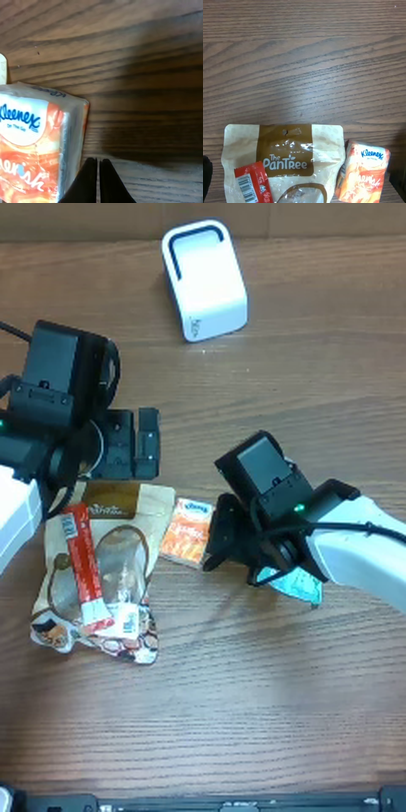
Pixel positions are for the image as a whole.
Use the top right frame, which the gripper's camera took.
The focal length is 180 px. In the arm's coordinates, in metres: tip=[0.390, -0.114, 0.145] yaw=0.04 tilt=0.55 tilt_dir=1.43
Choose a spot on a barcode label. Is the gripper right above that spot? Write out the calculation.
Barcode label: at (246, 188)
Going straight down, the gripper lands at: (293, 137)
Gap right in the image: about -0.051 m
Gap up in the image: about -0.055 m
Image right, in the arm's axes = (cos(yaw), sin(yaw)) = (cos(0.04), sin(0.04)) = (0.999, 0.040)
Image up, in the arm's axes = (-sin(yaw), cos(yaw)) = (-0.040, 0.999)
Move = gap right * image right + gap up * image up = -0.051 * (0.999, 0.040) + (-0.055) * (-0.040, 0.999) = (-0.049, -0.057) m
Goal = tip + move = (0.390, -0.114) + (-0.049, -0.057) = (0.341, -0.171) m
Length of the move = sqrt((-0.049)^2 + (-0.057)^2) = 0.075 m
Lined up (within 0.02 m)? 0.075 >= 0.02, so no
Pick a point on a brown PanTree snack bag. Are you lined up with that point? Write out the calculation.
Brown PanTree snack bag: at (284, 157)
Going straight down, the gripper lands at: (293, 137)
Gap right in the image: about -0.011 m
Gap up in the image: about -0.024 m
Image right, in the arm's axes = (cos(yaw), sin(yaw)) = (cos(0.04), sin(0.04)) = (0.999, 0.040)
Image up, in the arm's axes = (-sin(yaw), cos(yaw)) = (-0.040, 0.999)
Move = gap right * image right + gap up * image up = -0.011 * (0.999, 0.040) + (-0.024) * (-0.040, 0.999) = (-0.010, -0.024) m
Goal = tip + move = (0.390, -0.114) + (-0.010, -0.024) = (0.380, -0.138) m
Length of the move = sqrt((-0.010)^2 + (-0.024)^2) = 0.026 m
Lined up (within 0.02 m)? 0.026 >= 0.02, so no
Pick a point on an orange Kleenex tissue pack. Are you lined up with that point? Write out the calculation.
Orange Kleenex tissue pack: at (363, 172)
Going straight down, the gripper lands at: (293, 137)
Gap right in the image: about 0.085 m
Gap up in the image: about -0.042 m
Image right, in the arm's axes = (cos(yaw), sin(yaw)) = (cos(0.04), sin(0.04)) = (0.999, 0.040)
Image up, in the arm's axes = (-sin(yaw), cos(yaw)) = (-0.040, 0.999)
Move = gap right * image right + gap up * image up = 0.085 * (0.999, 0.040) + (-0.042) * (-0.040, 0.999) = (0.087, -0.039) m
Goal = tip + move = (0.390, -0.114) + (0.087, -0.039) = (0.477, -0.153) m
Length of the move = sqrt(0.087^2 + (-0.039)^2) = 0.095 m
Lined up (within 0.02 m)? 0.095 >= 0.02, so no
